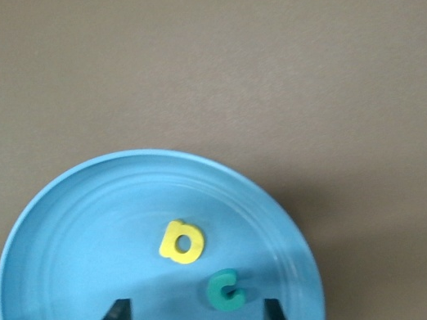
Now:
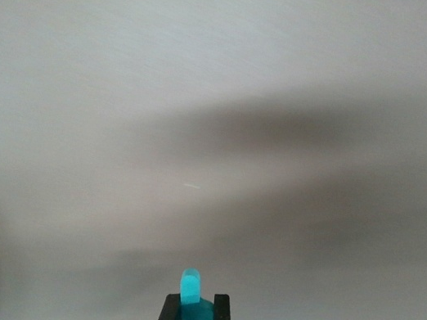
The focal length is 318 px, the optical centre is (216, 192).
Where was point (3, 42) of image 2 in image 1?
[395, 49]
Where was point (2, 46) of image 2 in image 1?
[392, 53]
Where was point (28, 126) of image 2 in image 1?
[403, 131]
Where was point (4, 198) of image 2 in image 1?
[357, 213]
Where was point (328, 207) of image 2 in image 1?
out of view
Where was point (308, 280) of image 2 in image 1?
out of view
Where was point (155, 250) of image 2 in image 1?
out of view
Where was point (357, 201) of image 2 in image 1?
out of view
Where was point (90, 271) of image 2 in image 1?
out of view
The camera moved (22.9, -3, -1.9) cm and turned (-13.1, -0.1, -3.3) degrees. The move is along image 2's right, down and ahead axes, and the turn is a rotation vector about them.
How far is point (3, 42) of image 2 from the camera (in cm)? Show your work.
Match in image 1: (395, 49)
Lens distortion: small
Without the rotation = (395, 49) rotated by (13.1, 0.1, 3.3) degrees = (433, -38)
Parallax in x = 433 − 3 = 430 px
Pixels from centre = 433 − 216 = 217 px
Depth = (focal length × move right − pixels from centre × move ahead) / parallax = (318 × 22.9 − 217 × (-1.9)) / 430 = (7282.2 − (-412.3)) / 430 = 7694.5 / 430 = 17.9 cm
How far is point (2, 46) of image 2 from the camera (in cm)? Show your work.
Match in image 1: (392, 53)
Lens distortion: small
Without the rotation = (392, 53) rotated by (13.1, 0.1, 3.3) degrees = (428, -33)
Parallax in x = 428 − 2 = 426 px
Pixels from centre = 428 − 216 = 212 px
Depth = (focal length × move right − pixels from centre × move ahead) / parallax = (318 × 22.9 − 212 × (-1.9)) / 426 = (7282.2 − (-402.8)) / 426 = 7685 / 426 = 18.0 cm
